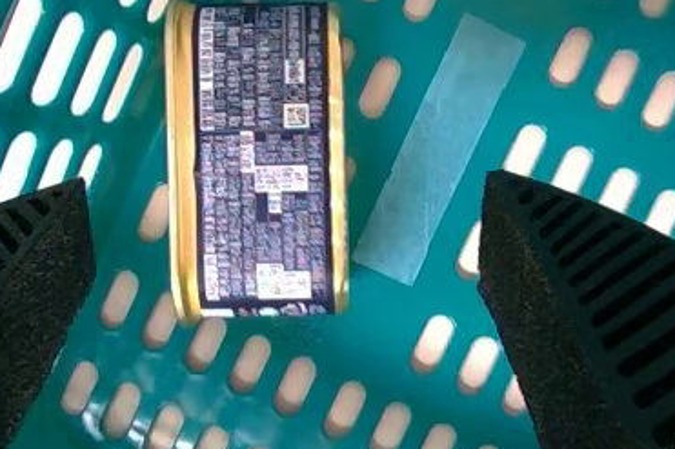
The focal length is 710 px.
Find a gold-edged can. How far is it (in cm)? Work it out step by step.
Pixel: (268, 153)
Edge pixels: (251, 0), (261, 314)
Apparent size = √((261 - 251)² + (314 - 0)²) = 314 px
Physical size ≈ 9.2 cm
Distance from the camera = focal length · physical size / apparent size = 710 · 9.2 / 314 = 20.8 cm
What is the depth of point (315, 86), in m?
0.204
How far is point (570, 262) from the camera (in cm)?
10.6
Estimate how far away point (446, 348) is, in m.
0.258
